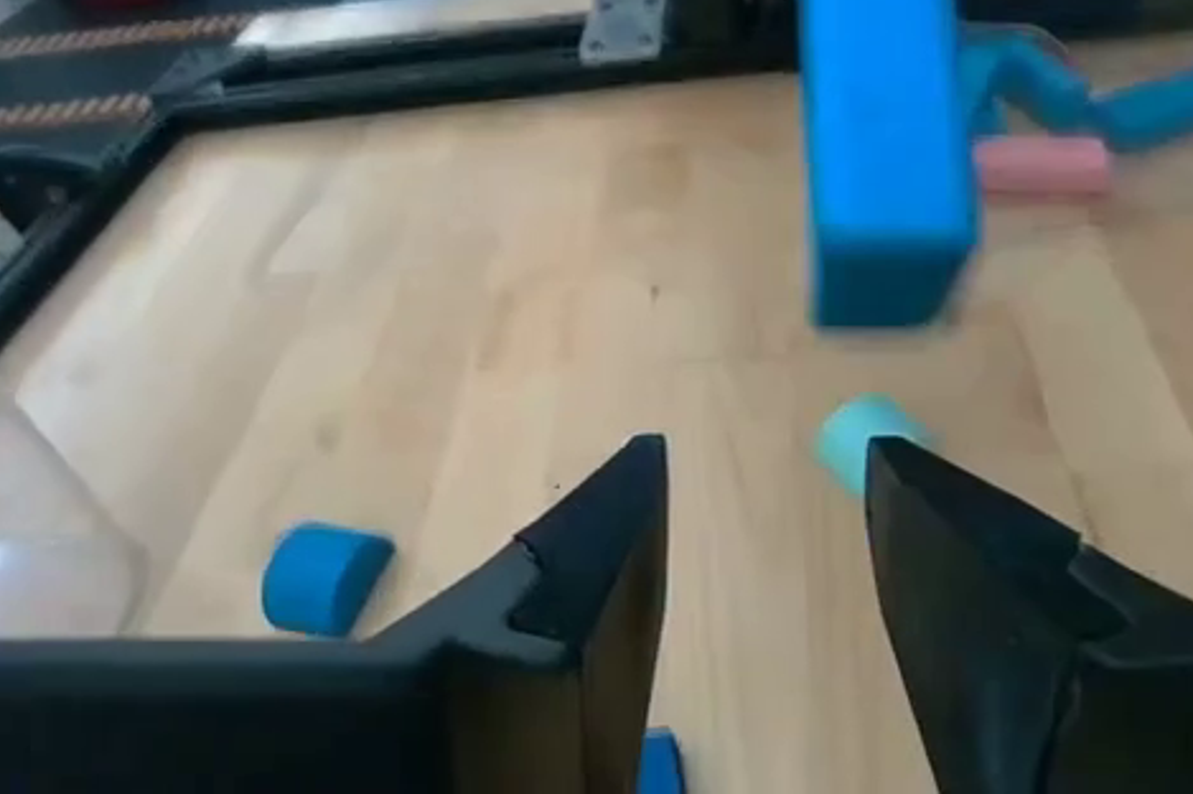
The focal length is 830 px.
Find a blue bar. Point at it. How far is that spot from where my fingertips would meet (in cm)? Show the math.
Where the fingertips would meet: pixel (764, 488), depth: about 11.0 cm
Blue bar: pixel (889, 136), depth: about 7.8 cm
Forward = object depth - fingertip depth = 7.8 - 11.0 = -3.2 cm
Right of the fingertips: about 0.9 cm
Down from the fingertips: about -3.9 cm
Total distance = sqrt(forward^2 + right^2 + down^2) = sqrt((-3.2)^2 + 0.9^2 + (-3.9)^2) = 5.1 cm
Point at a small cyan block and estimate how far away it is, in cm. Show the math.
Pixel: (329, 561)
Opposite edges: (265, 567), (369, 590)
Span in the image = sqrt((369 - 265)^2 + (590 - 567)^2) = 107 px
Physical span: about 3.5 cm
Distance = focal length * physical span / span in the image = 830 * 3.5 / 107 = 27.1 cm
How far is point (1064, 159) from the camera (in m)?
0.384
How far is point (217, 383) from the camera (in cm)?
37.4
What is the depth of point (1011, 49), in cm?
43.3
